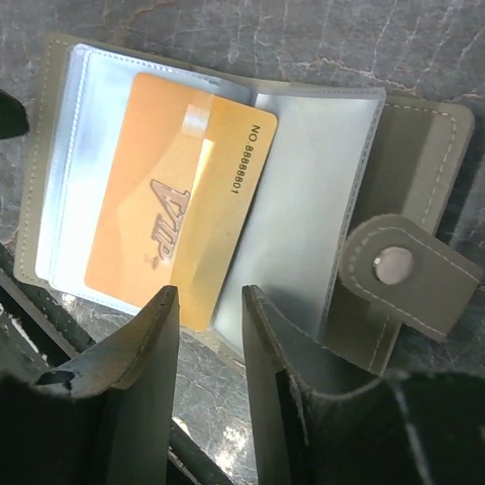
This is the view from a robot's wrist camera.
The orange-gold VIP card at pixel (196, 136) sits 154 millimetres from the camera.
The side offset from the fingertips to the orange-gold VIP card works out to 5 millimetres left.
